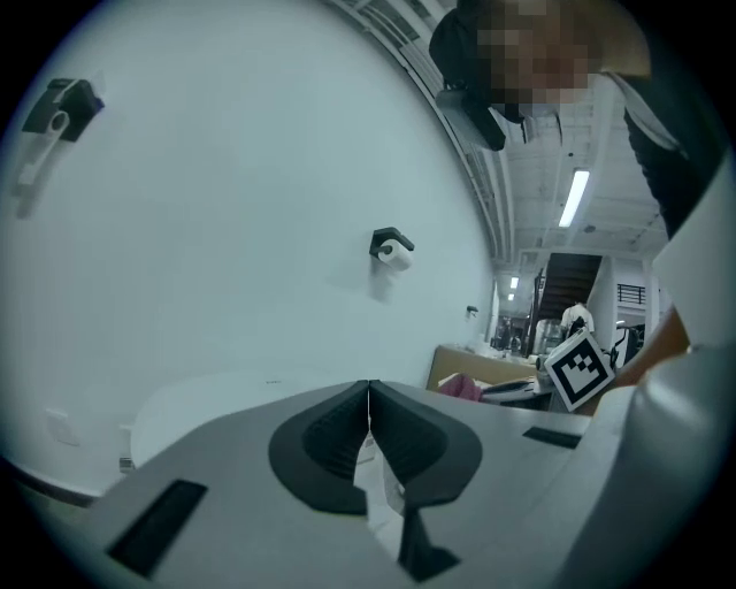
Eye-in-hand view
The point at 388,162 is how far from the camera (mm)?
approx. 695 mm
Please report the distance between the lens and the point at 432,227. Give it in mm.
approx. 1048 mm
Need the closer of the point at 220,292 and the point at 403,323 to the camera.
the point at 220,292
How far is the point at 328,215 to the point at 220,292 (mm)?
approx. 374 mm
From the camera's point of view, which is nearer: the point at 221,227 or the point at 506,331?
the point at 221,227
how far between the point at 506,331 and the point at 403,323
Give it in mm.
approx. 5279 mm
